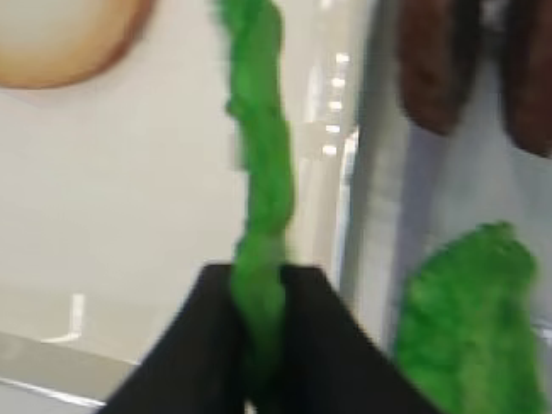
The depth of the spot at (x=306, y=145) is 32.2 centimeters.
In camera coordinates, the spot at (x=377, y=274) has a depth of 32.6 centimeters.
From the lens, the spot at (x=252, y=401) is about 11.4 centimeters away.
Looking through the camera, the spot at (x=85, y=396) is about 34.5 centimeters away.
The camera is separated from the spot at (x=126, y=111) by 32.8 centimeters.
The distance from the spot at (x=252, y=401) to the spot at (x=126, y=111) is 23.1 centimeters.
